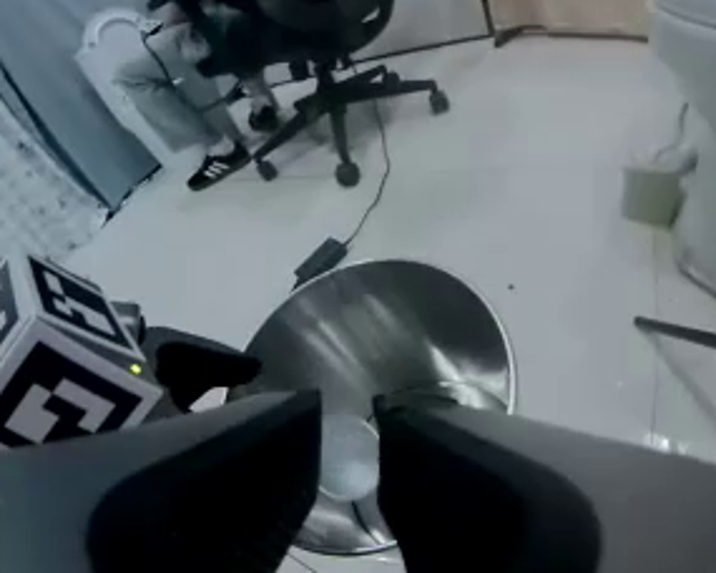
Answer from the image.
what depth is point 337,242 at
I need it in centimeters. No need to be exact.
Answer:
85 cm
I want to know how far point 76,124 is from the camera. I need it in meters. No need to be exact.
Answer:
1.37 m
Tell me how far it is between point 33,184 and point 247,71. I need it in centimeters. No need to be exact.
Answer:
119 cm
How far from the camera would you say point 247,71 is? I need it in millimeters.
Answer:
919 mm
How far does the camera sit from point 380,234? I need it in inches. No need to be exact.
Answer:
33 in
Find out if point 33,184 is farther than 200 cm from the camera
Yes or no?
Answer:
no
